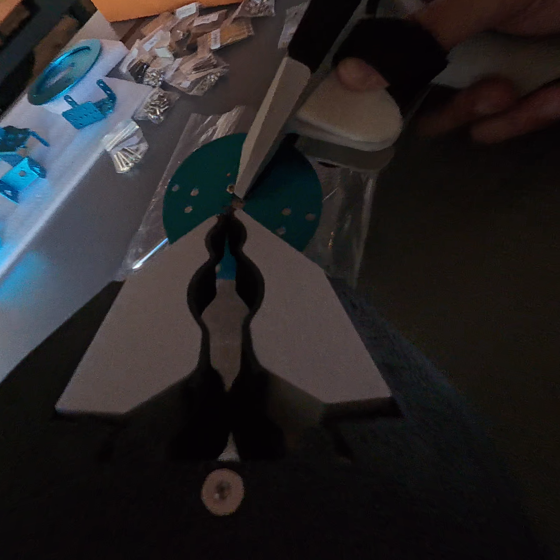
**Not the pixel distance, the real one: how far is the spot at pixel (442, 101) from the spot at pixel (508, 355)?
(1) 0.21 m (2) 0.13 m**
2

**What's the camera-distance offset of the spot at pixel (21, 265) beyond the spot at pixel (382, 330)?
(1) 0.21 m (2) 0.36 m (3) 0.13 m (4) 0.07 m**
1

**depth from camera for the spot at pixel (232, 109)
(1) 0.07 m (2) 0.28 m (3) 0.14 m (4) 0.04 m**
2

